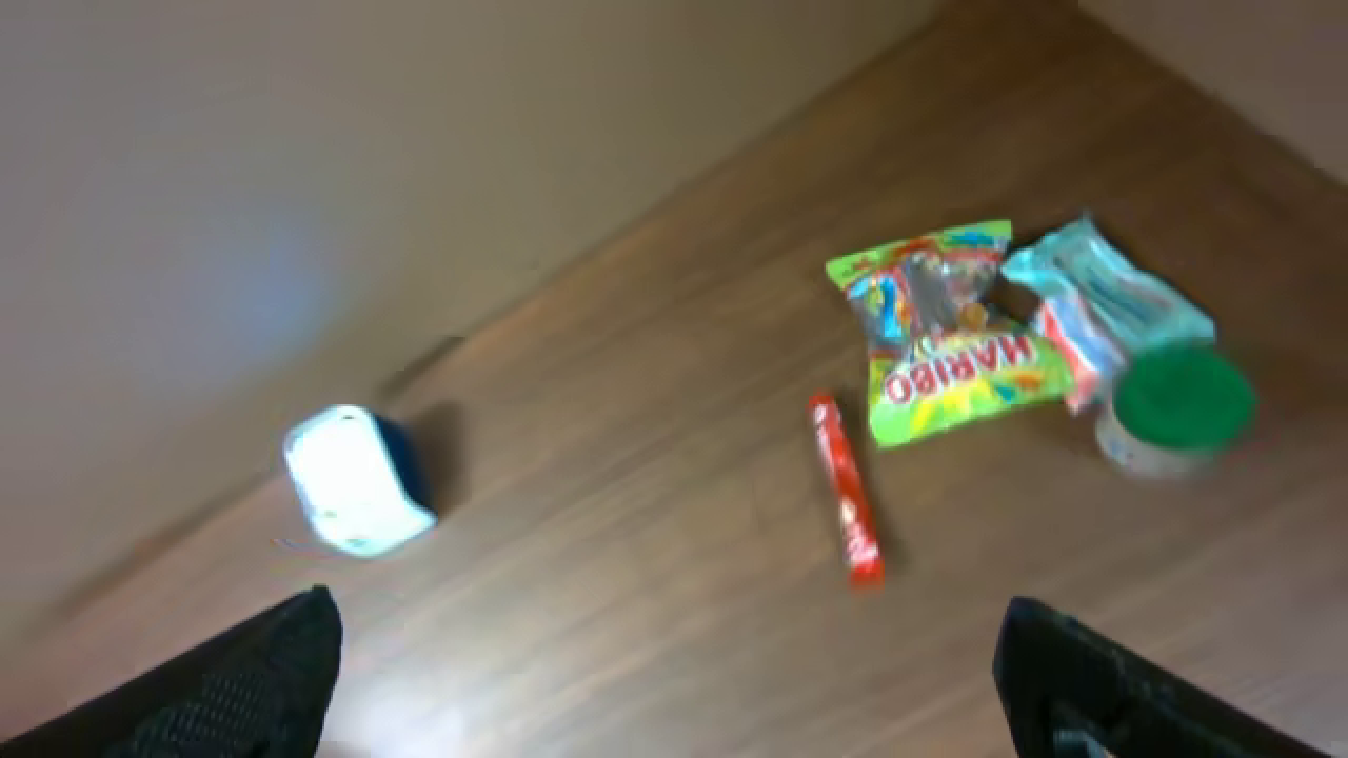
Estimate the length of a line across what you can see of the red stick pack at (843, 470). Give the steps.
Real span ~ 14.9 cm
Edge pixels: (824, 393), (871, 583)
Apparent span = sqrt((871 - 824)**2 + (583 - 393)**2) = 196 px
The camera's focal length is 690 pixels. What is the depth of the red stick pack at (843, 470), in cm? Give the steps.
Distance = focal length * real span / apparent span = 690 * 14.9 / 196 = 52.5 cm
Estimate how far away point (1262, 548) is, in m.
0.44
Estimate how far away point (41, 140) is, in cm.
42.0
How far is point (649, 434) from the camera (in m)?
0.62
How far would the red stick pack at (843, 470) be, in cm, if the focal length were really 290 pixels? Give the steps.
Distance = focal length * real span / apparent span = 290 * 14.9 / 196 = 22.0 cm
